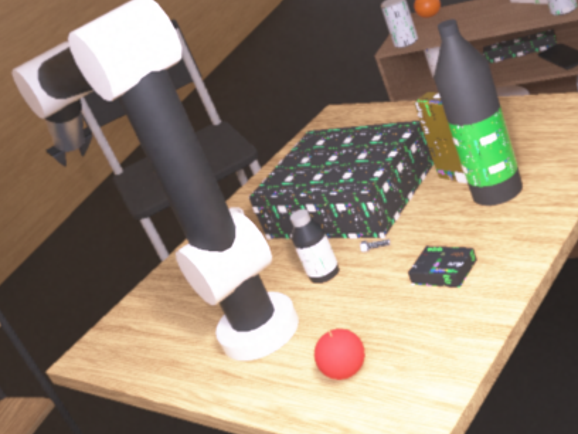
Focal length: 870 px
Where along the depth axis is the box at pixel (x=442, y=265), counting from the camera (meters)? Leave out the unit. -> 1.3
Where along the depth axis is the bottle at pixel (x=475, y=119), counting from the camera (meters)? Leave out the unit. -> 1.4
Where along the depth axis is point (x=184, y=307), counting from the camera (meters)? Leave out the unit. -> 1.5
